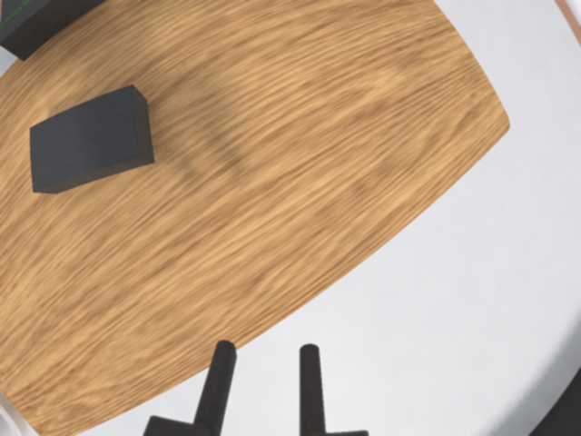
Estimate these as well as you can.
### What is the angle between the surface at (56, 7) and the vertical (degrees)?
0°

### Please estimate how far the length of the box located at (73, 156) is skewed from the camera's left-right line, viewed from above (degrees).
12°

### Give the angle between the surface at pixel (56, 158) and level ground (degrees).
0°

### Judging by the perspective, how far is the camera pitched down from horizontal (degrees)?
81°

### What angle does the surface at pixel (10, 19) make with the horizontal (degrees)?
0°

